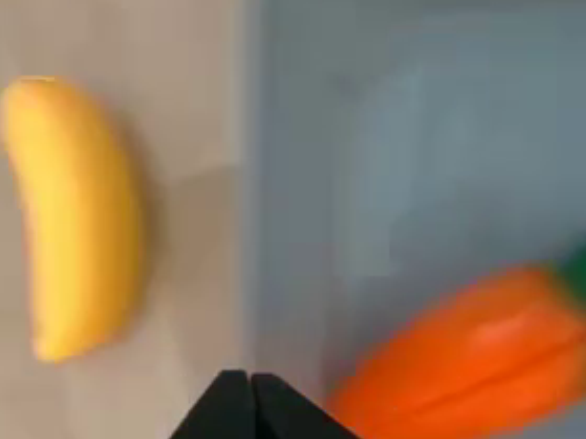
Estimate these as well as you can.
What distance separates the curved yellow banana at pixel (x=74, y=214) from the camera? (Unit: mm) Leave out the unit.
201
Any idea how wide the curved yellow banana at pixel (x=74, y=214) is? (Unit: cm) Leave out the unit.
3.8
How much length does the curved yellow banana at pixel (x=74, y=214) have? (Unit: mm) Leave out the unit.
84
